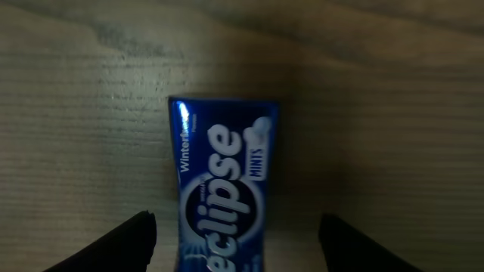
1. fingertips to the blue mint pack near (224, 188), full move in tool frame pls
0.6 centimetres to the left, 1.6 centimetres up, 0.3 centimetres back
